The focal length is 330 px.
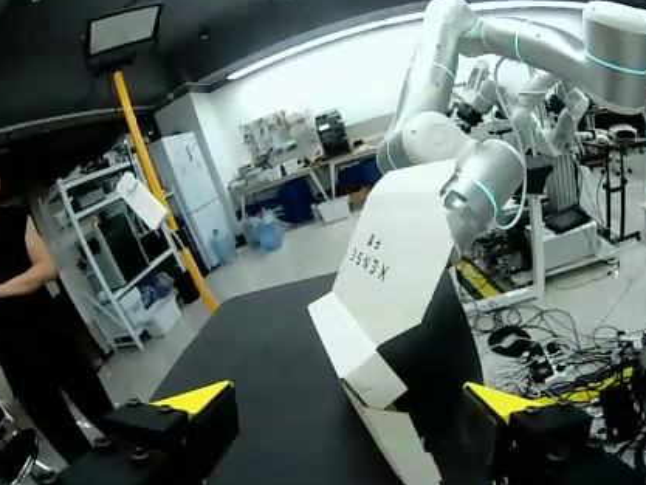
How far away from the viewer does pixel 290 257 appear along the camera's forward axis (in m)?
3.64

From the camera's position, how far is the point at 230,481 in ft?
1.18

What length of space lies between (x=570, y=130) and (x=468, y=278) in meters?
1.14

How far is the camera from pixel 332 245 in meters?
3.53

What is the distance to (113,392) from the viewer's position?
216.3 cm

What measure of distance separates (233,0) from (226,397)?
4.80 meters

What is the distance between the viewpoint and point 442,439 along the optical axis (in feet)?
1.07

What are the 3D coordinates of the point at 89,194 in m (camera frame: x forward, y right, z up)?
(2.666, -2.365, 0.534)

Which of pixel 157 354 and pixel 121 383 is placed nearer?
pixel 121 383

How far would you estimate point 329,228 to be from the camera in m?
4.18

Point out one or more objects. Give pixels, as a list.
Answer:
- box (394,271)

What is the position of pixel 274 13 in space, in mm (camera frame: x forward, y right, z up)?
(3936, -773, 3397)

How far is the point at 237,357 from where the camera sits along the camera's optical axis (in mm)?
668

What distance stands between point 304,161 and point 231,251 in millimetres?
1725

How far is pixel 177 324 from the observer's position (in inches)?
119.24

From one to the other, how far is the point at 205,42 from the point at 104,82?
71.17 inches

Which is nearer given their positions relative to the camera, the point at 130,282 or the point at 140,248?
the point at 130,282

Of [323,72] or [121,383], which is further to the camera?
[323,72]
